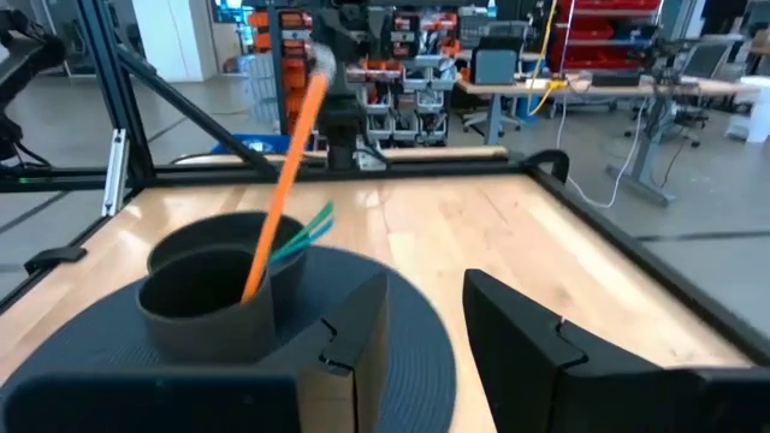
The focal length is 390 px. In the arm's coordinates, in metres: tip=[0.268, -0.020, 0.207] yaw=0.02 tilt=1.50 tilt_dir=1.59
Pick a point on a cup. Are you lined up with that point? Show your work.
Cup: at (207, 330)
Where the gripper would land, going straight down: below the image
Error right in the image ≈ -0.109 m
Error up in the image ≈ 0.077 m
Image right, in the arm's axes = (cos(yaw), sin(yaw)) = (cos(0.02), sin(0.02)) = (1.000, 0.020)
Image up, in the arm's axes = (-sin(yaw), cos(yaw)) = (-0.020, 1.000)
Move = error right × image right + error up × image up = -0.109 × (1.000, 0.020) + 0.077 × (-0.020, 1.000) = (-0.111, 0.075) m
Goal = tip + move = (0.268, -0.020) + (-0.111, 0.075) = (0.157, 0.055) m
Length of the move = √((-0.111)² + 0.075²) = 0.134 m
Lined up (within 0.02 m)? 0.134 ≥ 0.02, so no
